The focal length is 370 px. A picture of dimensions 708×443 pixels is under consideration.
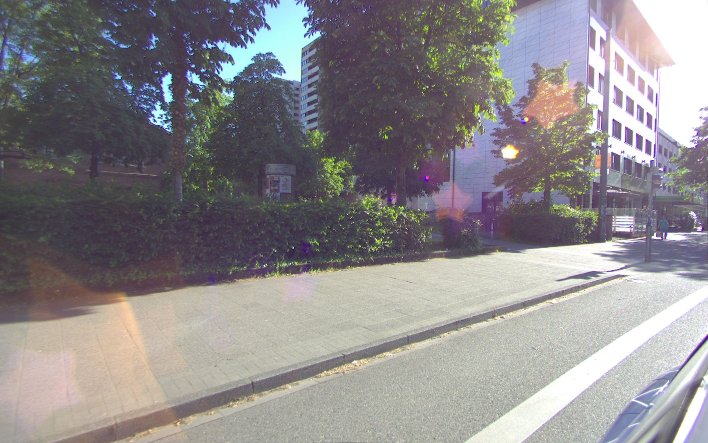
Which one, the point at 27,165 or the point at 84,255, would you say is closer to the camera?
the point at 84,255

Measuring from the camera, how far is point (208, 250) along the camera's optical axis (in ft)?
23.5

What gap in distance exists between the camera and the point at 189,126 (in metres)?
8.02

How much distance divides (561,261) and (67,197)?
12.5 m

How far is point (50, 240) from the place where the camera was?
5.58m

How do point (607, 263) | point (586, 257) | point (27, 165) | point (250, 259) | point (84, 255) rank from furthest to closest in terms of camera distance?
point (27, 165), point (586, 257), point (607, 263), point (250, 259), point (84, 255)

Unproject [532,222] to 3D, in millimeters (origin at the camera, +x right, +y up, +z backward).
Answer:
(9054, -258, -18075)

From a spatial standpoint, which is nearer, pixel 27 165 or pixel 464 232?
pixel 464 232

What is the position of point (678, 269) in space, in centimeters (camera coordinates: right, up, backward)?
(956, -145, -1062)

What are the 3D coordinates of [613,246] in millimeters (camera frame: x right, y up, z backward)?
(12177, -1311, -16909)

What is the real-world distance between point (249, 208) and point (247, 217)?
24 cm

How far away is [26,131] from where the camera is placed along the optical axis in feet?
48.9

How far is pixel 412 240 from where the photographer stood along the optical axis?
10913mm

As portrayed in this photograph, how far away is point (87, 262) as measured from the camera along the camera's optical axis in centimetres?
579

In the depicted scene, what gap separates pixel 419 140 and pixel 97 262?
38.4 ft

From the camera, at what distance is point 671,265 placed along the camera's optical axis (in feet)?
38.0

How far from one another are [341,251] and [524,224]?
13.1m

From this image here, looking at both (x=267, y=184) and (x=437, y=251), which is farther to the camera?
(x=267, y=184)

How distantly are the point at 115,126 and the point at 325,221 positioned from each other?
11.2 meters

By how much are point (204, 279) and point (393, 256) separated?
509 cm

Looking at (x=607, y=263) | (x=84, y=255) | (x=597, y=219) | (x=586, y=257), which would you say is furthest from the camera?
(x=597, y=219)

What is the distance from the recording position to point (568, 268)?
31.4 feet

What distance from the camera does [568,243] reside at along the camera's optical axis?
17.9 meters
